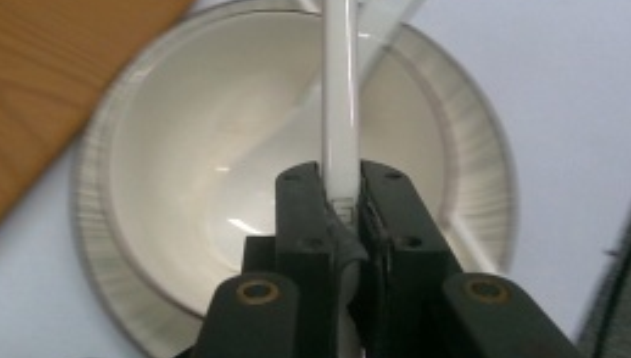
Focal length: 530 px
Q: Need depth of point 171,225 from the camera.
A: Somewhere near 20.2 cm.
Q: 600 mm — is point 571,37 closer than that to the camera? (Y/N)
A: Y.
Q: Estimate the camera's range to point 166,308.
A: Roughly 20.1 cm.
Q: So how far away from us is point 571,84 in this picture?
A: Close to 28.2 cm.
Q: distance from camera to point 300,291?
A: Around 7.7 cm.
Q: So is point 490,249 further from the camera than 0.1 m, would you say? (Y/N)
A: Y.
